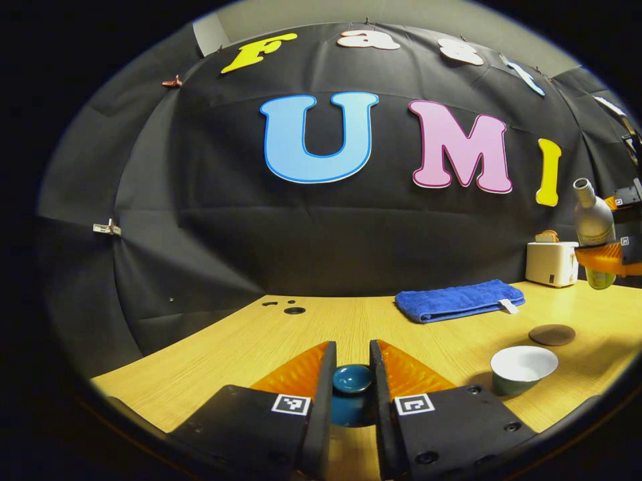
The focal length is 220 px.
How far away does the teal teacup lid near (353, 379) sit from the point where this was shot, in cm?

roughly 9.9 centimeters

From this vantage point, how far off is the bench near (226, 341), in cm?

roughly 30.7 centimeters

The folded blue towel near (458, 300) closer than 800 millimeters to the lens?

yes

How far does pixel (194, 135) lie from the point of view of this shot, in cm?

roughly 53.3 centimeters

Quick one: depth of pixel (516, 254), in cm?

roughly 50.7 centimeters

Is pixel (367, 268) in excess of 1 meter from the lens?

no

